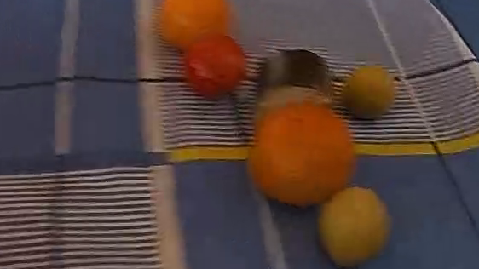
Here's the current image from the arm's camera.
Prompt: What would you say the width of the small tan-yellow ball-shaped fruit at column 354, row 221 is, in cm?
Response: 2.7 cm

Prompt: how far is it the small tan-yellow ball-shaped fruit at column 354, row 221 to the blue checked cloth at column 108, row 226
Use cm.
Response: 8.9 cm

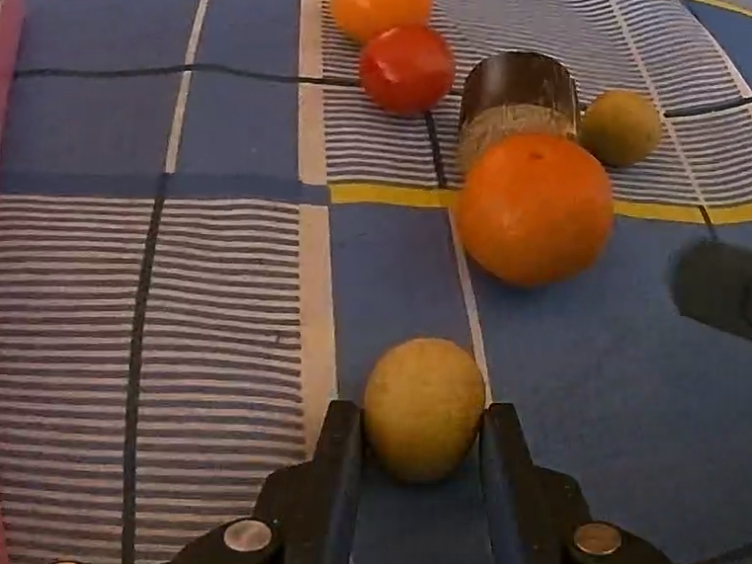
Prompt: how far is it the blue checked cloth at column 215, row 235 to the small tan-yellow ball-shaped fruit at column 424, row 395
Use cm.
Response: 6.9 cm

